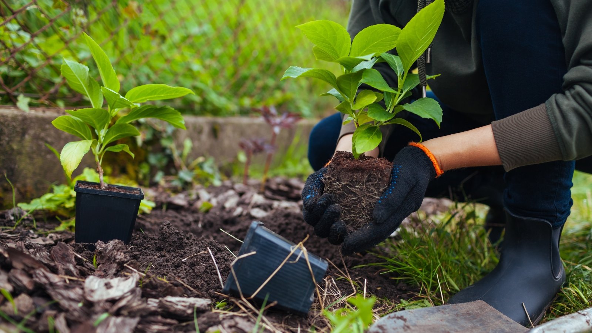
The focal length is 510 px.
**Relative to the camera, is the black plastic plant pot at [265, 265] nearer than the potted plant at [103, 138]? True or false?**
true

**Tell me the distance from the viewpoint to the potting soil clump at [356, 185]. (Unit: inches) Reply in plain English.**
The potting soil clump at [356, 185] lies at roughly 30.2 in from the camera.

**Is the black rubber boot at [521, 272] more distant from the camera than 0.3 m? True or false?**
true

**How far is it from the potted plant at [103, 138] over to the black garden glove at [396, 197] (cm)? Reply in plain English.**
Going straight from the potted plant at [103, 138] to the black garden glove at [396, 197] covers 48.5 cm.

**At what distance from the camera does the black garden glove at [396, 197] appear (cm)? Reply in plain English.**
The black garden glove at [396, 197] sits 74.5 cm from the camera.

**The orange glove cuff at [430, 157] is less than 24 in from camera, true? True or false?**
false

